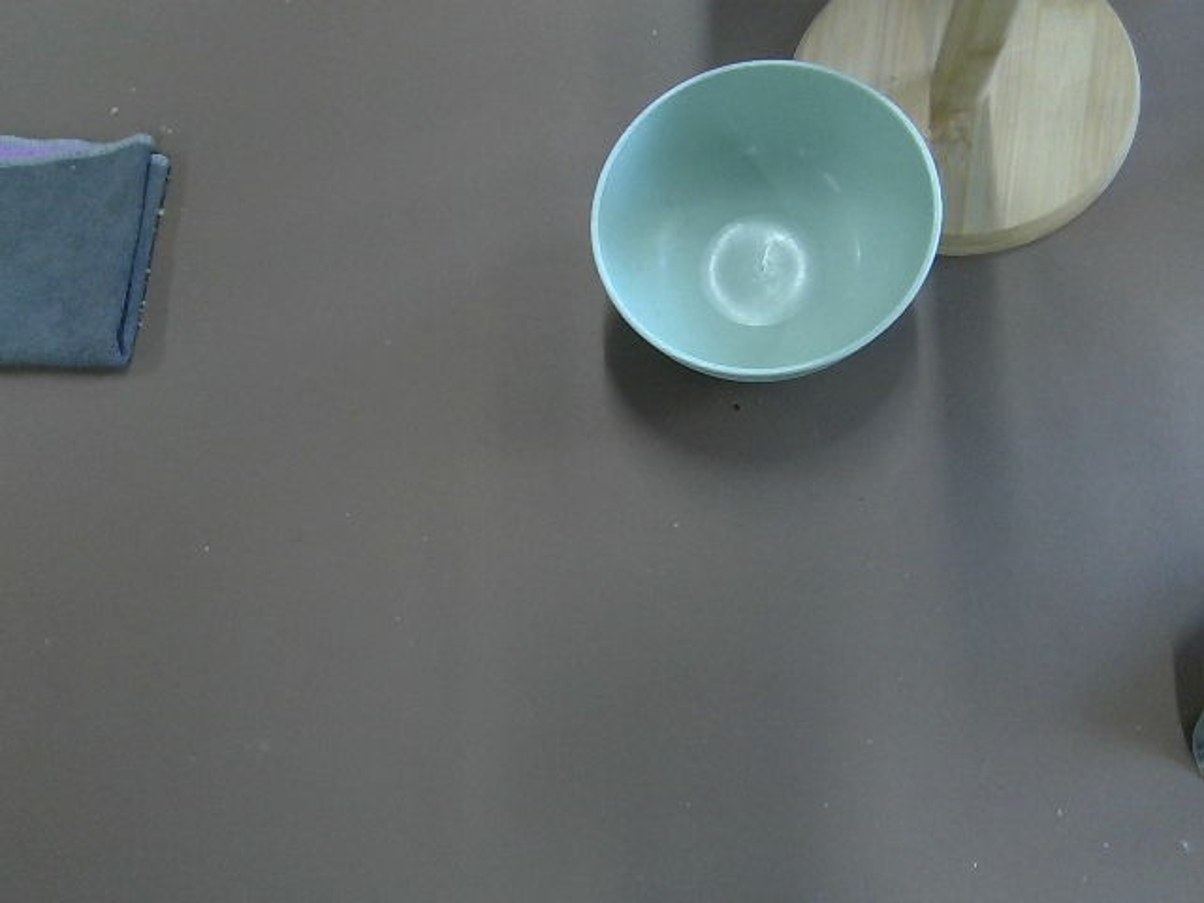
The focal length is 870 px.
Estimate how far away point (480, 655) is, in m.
0.38
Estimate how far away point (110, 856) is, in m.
0.39
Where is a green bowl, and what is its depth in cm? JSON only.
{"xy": [766, 221], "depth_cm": 38.8}
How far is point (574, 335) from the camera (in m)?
0.40
